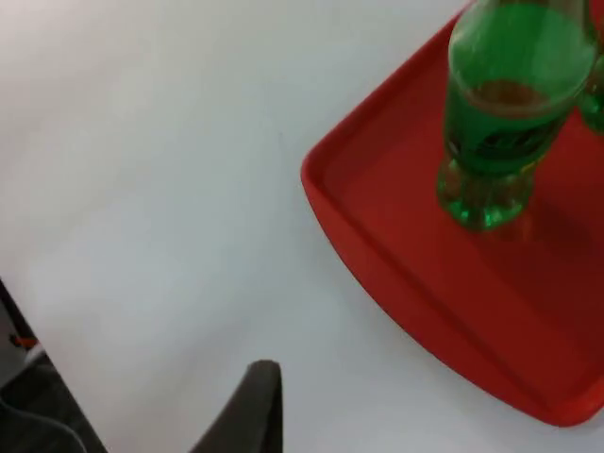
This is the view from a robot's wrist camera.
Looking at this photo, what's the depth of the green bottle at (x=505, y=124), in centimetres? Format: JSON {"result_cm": 26.1}
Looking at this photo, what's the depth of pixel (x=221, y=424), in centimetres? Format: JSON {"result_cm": 8.9}
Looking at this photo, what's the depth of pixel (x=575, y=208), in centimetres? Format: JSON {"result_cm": 39.4}
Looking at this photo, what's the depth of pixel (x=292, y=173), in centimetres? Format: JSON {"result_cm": 44.5}
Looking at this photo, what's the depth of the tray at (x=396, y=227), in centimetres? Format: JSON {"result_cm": 41.4}
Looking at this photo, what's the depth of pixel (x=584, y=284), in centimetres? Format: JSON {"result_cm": 37.8}
